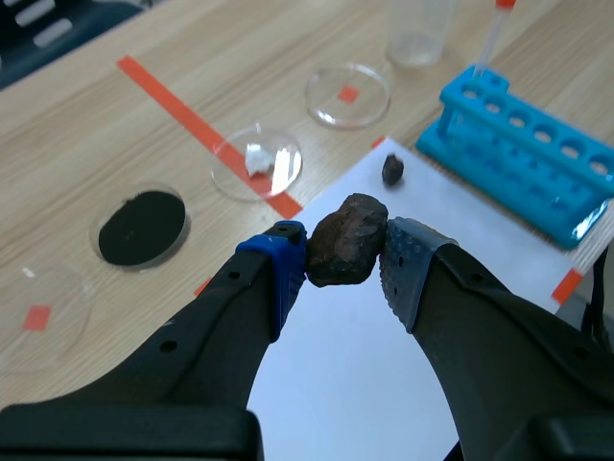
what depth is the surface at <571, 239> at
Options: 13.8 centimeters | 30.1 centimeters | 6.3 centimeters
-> 30.1 centimeters
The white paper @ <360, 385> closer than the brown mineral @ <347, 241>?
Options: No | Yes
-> No
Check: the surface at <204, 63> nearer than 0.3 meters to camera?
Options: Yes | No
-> No
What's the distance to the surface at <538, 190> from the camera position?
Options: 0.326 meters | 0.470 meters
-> 0.326 meters
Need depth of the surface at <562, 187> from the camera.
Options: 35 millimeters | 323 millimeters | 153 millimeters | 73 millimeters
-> 323 millimeters
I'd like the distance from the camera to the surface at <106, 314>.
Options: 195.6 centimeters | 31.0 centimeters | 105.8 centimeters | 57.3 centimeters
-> 31.0 centimeters
